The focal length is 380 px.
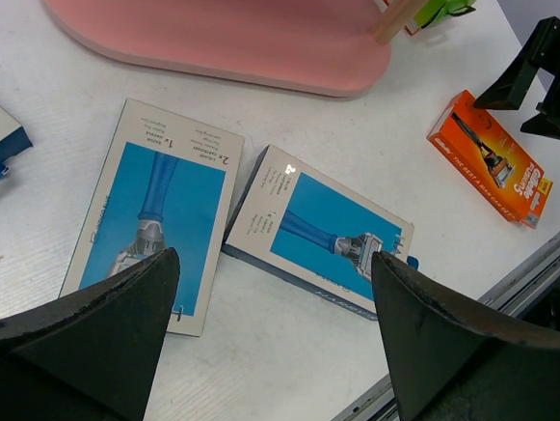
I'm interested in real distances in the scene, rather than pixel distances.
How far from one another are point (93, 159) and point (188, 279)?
14.1 centimetres

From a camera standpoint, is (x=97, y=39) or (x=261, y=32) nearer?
(x=97, y=39)

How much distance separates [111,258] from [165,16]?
0.240 metres

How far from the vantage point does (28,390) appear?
0.065 m

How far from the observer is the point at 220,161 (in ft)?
1.166

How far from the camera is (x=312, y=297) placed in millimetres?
394

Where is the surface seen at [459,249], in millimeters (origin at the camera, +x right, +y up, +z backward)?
(233, -51, -484)

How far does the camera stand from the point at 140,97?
0.376m

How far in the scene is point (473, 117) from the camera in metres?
0.519

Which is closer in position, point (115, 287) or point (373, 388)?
point (115, 287)

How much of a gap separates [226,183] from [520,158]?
44.0 centimetres

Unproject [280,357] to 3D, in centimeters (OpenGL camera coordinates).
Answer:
(0.1, -14.2, -36.6)

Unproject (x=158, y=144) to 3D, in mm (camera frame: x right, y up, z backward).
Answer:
(-107, 58, -338)

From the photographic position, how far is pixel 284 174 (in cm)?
37.7

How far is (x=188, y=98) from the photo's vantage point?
39.4 centimetres

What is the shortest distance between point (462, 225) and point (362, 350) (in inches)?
8.76

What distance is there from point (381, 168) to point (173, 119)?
0.255 meters

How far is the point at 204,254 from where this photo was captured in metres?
0.330

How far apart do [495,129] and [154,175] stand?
47.0cm

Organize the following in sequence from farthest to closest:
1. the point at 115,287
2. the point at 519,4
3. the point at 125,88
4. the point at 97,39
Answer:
the point at 519,4
the point at 125,88
the point at 97,39
the point at 115,287

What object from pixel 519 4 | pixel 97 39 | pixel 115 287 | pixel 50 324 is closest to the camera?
pixel 50 324

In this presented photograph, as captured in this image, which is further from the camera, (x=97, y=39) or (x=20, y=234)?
(x=97, y=39)

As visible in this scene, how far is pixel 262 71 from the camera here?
402 millimetres
